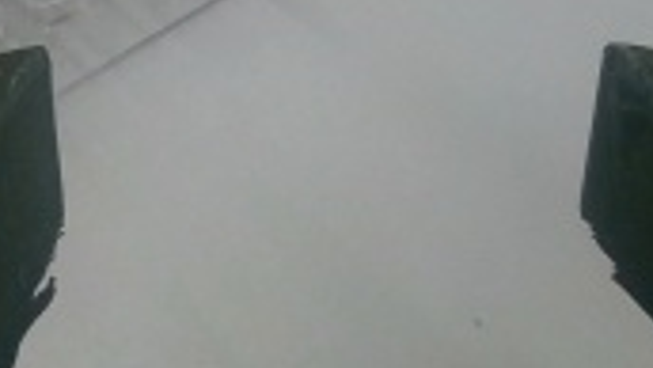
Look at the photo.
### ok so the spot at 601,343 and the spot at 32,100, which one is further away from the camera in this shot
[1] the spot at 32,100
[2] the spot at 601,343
2

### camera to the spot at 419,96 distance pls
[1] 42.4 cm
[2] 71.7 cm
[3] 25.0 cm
3

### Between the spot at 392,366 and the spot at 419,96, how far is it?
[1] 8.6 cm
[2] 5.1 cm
1

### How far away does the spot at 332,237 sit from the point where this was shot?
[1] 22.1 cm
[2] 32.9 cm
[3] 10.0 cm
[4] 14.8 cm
1

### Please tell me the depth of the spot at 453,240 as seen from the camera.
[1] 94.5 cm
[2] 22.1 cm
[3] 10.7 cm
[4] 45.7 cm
2

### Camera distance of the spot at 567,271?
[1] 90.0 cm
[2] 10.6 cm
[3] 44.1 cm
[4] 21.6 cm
4

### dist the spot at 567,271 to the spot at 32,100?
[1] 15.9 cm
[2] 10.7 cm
1

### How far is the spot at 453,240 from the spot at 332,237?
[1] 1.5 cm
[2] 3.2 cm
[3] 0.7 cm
2

